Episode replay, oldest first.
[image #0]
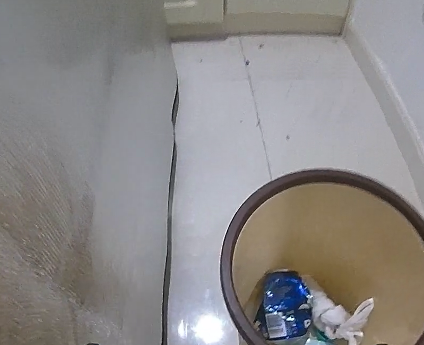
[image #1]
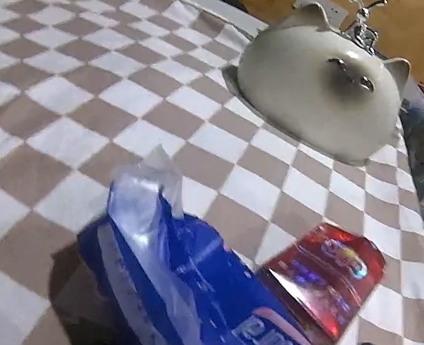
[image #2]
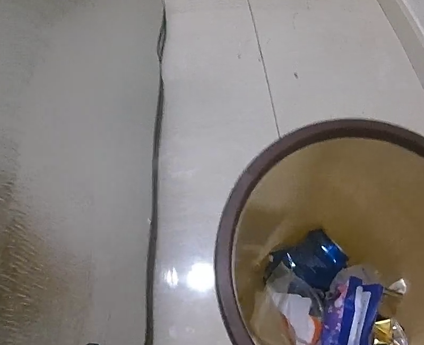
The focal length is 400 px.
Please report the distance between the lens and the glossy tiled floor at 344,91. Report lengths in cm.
Roughly 68.7cm from the viewpoint.
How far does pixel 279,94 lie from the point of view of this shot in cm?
Somewhere near 68.2cm.
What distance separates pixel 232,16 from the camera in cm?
The camera is 79.4cm from pixel 232,16.
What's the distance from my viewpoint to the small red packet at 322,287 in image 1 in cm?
19.4cm from the camera.
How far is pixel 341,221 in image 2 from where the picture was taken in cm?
43.8cm, roughly.
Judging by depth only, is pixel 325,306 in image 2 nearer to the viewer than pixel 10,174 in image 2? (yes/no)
No
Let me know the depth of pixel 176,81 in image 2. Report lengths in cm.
It's about 70.1cm away.
